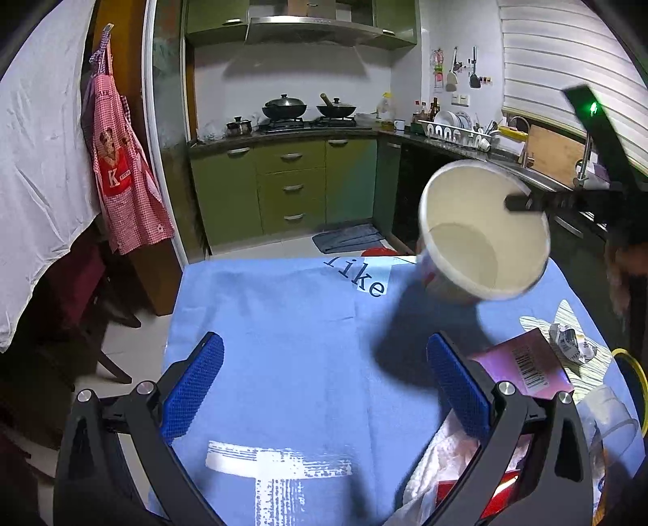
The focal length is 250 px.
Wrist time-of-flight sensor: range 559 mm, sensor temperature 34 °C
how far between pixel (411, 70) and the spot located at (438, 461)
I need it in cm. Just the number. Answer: 237.2
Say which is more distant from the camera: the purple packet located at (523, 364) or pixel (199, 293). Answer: pixel (199, 293)
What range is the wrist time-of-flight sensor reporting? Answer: The sensor is reporting a range of 559 mm.
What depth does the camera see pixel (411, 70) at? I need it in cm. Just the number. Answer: 151.6
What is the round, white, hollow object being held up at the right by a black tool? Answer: It is a cup or tub, tilted so that its open top shows.
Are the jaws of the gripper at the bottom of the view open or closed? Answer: The gripper is open, with its two jaws spread well apart.
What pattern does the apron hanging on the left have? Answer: It has a red and white checked pattern.
